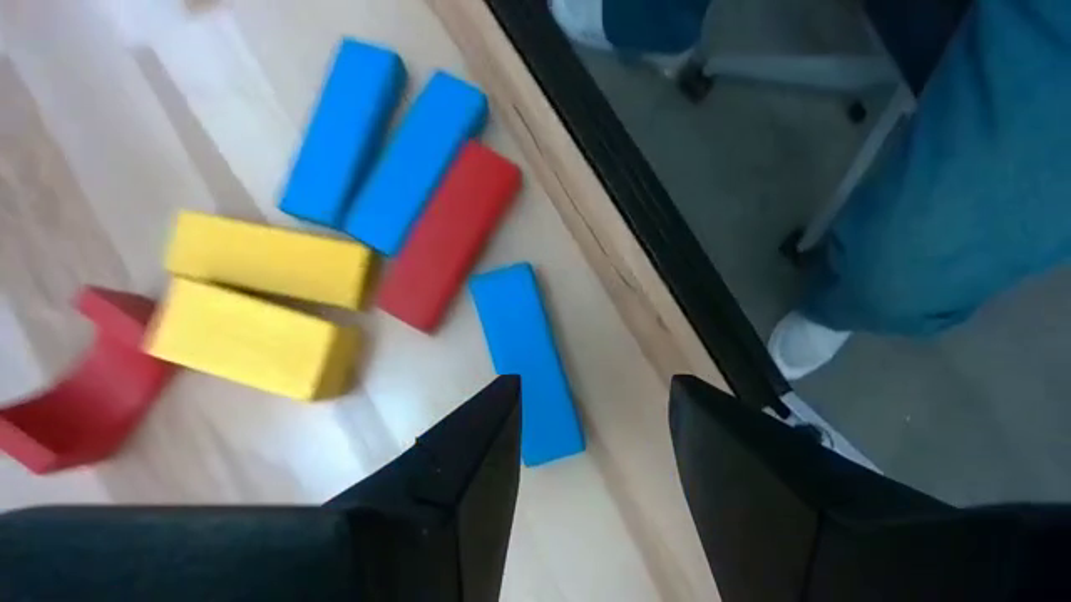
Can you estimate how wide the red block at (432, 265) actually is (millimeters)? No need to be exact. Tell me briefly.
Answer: The red block at (432, 265): about 26 mm.
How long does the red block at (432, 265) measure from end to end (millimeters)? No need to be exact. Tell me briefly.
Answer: Estimated 74 mm.
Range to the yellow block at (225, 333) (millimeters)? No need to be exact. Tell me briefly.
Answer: That's 188 mm.
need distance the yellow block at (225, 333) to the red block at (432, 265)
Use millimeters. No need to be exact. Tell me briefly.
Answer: The distance is about 76 mm.
